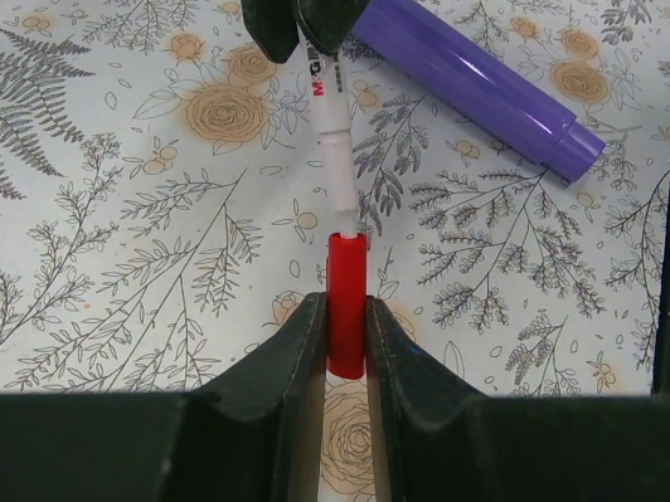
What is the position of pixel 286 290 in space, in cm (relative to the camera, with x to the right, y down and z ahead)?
(-2.0, 1.6, 21.1)

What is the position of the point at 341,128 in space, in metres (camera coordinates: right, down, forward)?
(0.002, -0.031, 0.125)

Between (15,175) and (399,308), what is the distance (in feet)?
0.59

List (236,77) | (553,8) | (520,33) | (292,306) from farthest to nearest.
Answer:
(553,8)
(520,33)
(236,77)
(292,306)

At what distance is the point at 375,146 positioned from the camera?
0.26 meters

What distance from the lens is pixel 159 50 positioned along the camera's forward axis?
274 mm

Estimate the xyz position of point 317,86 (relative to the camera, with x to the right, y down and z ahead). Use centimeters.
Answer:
(-0.4, -4.0, 12.0)

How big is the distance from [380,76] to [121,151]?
147mm

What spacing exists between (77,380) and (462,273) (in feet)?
0.53

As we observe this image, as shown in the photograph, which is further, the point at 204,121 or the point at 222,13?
the point at 222,13

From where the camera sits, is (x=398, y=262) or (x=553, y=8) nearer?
(x=398, y=262)

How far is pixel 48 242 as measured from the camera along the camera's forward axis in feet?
0.69

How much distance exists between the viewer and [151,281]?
206mm

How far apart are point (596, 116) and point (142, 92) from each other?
260mm

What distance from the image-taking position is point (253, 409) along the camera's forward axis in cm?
7.1

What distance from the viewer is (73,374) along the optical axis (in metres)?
0.18

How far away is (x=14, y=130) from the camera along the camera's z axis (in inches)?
9.28

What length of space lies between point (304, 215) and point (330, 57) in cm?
11.8

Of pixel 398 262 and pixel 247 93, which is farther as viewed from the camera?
pixel 247 93

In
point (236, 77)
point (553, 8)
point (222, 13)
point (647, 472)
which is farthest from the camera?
point (553, 8)

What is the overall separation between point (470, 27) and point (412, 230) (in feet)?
0.56

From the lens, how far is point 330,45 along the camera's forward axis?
0.11 meters

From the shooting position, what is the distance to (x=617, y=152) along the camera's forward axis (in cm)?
27.8
